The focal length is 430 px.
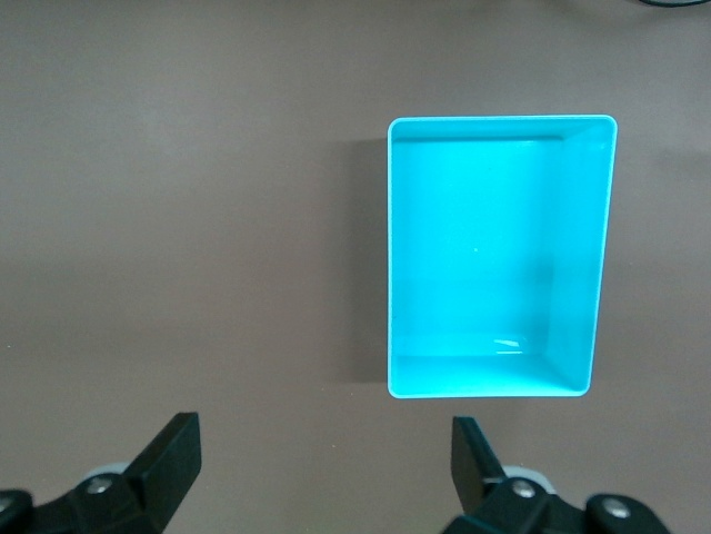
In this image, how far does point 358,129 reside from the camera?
542 millimetres

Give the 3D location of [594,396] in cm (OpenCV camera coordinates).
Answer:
(33.6, 18.1, 60.6)

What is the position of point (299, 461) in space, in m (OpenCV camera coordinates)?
(-0.087, 0.285, 0.636)

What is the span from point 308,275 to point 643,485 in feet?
1.912

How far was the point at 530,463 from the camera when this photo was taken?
627 millimetres

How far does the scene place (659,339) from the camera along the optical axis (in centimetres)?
58.8

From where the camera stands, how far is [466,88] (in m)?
0.530

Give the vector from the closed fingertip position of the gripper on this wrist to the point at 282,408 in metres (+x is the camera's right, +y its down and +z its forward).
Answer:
(-0.098, 0.142, 0.455)

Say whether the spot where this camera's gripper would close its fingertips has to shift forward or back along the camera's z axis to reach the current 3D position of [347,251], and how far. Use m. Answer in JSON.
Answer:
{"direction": "forward", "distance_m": 0.409}

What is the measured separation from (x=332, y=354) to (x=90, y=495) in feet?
1.659

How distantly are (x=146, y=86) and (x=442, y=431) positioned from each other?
61.2 cm

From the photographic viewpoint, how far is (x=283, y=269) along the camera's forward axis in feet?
1.899

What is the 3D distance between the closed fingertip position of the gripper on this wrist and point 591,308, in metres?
0.397

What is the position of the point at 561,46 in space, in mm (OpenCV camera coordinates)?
(248, -271, 518)

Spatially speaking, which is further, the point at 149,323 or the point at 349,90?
the point at 149,323

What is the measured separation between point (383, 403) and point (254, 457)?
8.30 inches

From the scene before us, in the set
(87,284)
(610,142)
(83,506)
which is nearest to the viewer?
(83,506)

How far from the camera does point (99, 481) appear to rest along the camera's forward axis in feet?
0.348

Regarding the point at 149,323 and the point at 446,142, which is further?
the point at 149,323

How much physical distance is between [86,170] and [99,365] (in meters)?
0.272

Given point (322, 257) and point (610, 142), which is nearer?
point (610, 142)

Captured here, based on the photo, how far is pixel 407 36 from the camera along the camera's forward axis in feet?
1.704

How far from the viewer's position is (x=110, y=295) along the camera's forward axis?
59.0cm

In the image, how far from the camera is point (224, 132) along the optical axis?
0.545 meters

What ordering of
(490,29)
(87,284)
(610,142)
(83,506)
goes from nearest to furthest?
(83,506) < (610,142) < (490,29) < (87,284)

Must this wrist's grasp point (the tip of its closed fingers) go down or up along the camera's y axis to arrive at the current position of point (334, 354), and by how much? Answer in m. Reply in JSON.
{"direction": "down", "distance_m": 0.060}

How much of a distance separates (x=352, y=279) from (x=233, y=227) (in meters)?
0.172
